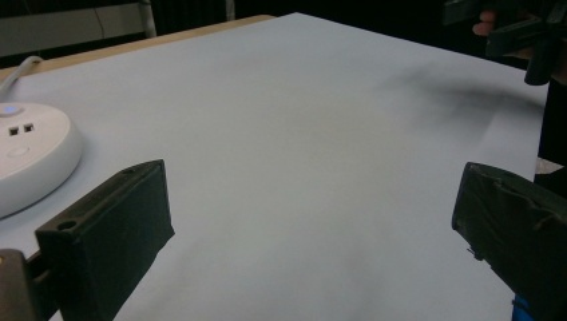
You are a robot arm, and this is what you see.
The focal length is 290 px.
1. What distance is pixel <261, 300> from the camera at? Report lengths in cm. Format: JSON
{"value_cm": 15.7}
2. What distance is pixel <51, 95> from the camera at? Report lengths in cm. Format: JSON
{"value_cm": 31.1}
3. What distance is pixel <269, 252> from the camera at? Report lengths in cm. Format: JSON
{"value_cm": 18.1}
